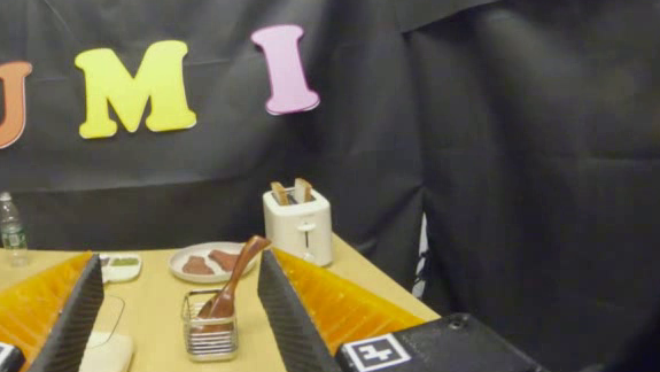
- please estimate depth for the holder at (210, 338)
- Approximately 477mm.
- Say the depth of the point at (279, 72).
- Approximately 1042mm.
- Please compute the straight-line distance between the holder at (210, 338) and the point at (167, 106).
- Approximately 772mm.
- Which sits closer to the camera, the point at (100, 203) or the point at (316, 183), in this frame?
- The point at (100, 203).
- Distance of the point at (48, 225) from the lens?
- Approximately 860mm.
